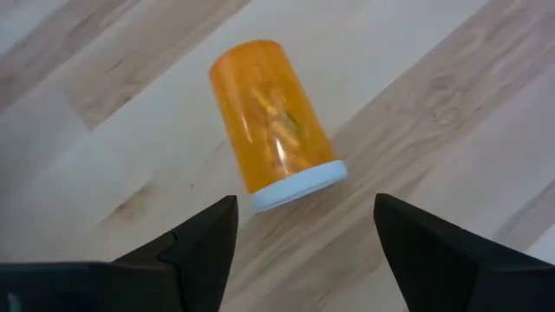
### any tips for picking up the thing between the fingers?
Grip it gently across the sides of its round body, since it's lying down and could roll.

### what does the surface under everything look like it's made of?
It looks like wood or a wood-effect laminate, with pale and brown planks.

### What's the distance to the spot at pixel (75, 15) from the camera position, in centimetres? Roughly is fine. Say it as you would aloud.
seventeen centimetres

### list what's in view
orange pill bottle with white cap, wood-look surface, dark gripper fingers

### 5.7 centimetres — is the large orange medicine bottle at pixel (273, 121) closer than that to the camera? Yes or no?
no

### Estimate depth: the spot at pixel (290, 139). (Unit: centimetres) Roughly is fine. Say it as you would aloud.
eleven centimetres

